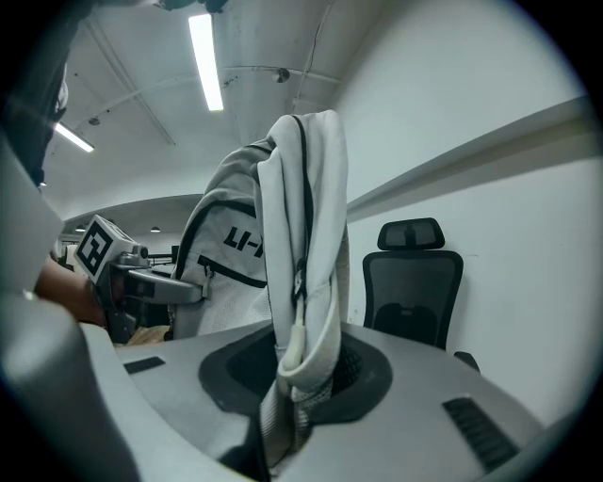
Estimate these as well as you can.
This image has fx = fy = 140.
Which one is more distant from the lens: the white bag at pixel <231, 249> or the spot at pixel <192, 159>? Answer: The spot at pixel <192, 159>, it's more distant.
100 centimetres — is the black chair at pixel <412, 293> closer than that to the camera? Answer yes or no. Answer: Yes
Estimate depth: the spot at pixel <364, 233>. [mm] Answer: 1327 millimetres or so.
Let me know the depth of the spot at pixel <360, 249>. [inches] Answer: Looks like 54.5 inches.
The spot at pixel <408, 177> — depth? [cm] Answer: 73.2 centimetres.
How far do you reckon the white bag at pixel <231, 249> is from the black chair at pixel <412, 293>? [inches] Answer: Approximately 31.9 inches.
